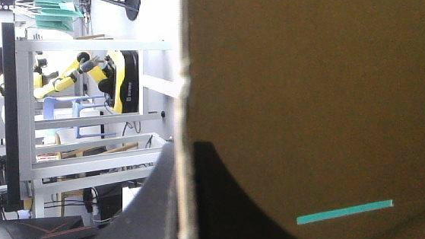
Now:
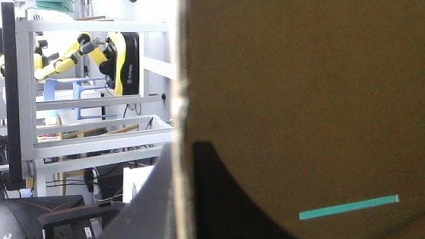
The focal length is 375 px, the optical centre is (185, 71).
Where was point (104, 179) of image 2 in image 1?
[103, 199]
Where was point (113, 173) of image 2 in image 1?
[112, 193]
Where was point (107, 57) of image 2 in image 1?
[107, 75]
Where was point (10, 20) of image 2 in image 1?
[10, 40]
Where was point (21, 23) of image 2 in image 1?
[21, 43]
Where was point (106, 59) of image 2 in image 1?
[105, 77]
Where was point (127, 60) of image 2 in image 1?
[126, 78]
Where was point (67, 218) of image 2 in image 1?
out of view
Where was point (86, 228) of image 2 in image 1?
out of view
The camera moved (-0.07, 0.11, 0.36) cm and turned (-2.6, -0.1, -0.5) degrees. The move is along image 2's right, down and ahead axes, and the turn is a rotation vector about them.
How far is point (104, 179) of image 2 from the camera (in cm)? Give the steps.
In image 1: (103, 199)
Lens distortion: small
Corrected for the turn = (103, 199) rotated by (2.6, 0.1, 0.5) degrees = (104, 180)
Disparity in y = 180 − 179 = 1 px, too small to triangulate
Depth by eye ≈ 298.3 cm
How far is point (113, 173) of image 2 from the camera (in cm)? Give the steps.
In image 1: (112, 193)
Lens distortion: small
Corrected for the turn = (112, 193) rotated by (2.6, 0.1, 0.5) degrees = (113, 174)
Disparity in y = 174 − 173 = 1 px, too small to triangulate
Depth by eye ≈ 302.6 cm
